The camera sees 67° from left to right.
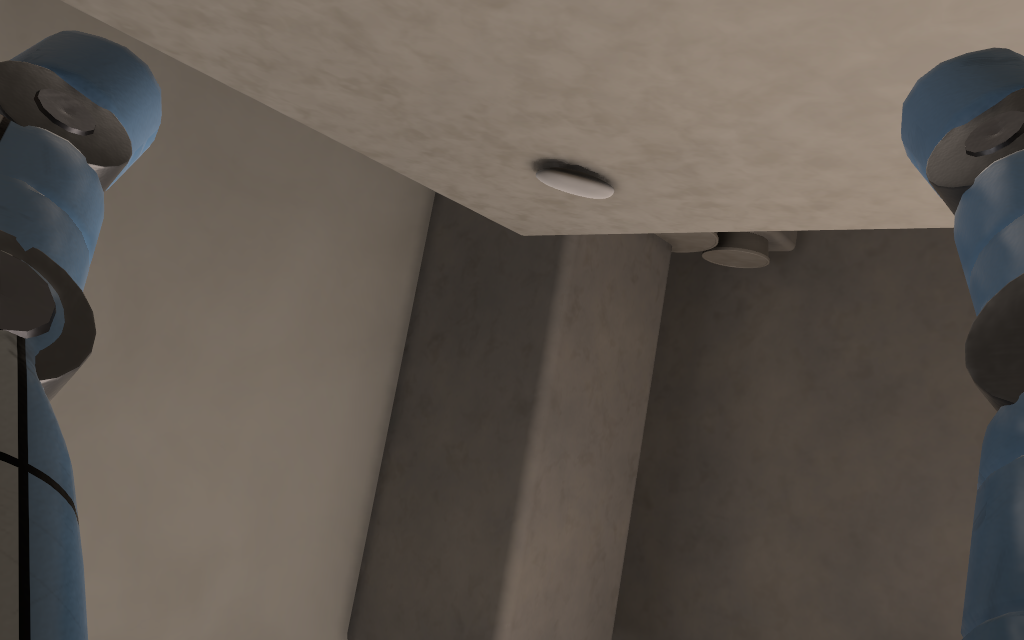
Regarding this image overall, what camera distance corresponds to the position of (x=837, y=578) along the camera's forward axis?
6.552 ft

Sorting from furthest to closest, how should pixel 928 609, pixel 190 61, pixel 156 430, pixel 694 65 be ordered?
pixel 928 609 > pixel 156 430 > pixel 190 61 > pixel 694 65

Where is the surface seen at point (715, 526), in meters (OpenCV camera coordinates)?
(0.588, 0.597, 2.220)

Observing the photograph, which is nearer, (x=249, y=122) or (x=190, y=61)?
(x=190, y=61)

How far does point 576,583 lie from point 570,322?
24.92 inches

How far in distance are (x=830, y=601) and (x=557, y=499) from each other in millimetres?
822

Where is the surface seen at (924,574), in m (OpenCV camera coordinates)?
(1.010, 0.623, 1.882)

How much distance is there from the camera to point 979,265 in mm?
76

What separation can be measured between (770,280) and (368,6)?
5.988 feet

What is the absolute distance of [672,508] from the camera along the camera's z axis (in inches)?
90.98

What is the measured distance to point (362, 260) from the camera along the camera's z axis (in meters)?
1.883

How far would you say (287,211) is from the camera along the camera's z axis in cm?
170.9

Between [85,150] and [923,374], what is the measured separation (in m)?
2.200

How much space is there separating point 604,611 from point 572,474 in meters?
0.418

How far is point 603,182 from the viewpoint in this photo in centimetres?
102.8

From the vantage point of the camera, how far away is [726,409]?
7.469 ft

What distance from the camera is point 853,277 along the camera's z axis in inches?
84.19

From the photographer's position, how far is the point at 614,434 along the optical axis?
6.393ft

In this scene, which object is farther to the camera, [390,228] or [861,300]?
[861,300]

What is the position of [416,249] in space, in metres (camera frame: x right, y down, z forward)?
(-0.251, -0.186, 2.023)

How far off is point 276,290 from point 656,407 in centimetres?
125.7

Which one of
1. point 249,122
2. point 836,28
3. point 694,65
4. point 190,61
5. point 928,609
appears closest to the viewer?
point 836,28

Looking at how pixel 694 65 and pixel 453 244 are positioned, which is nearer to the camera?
pixel 694 65
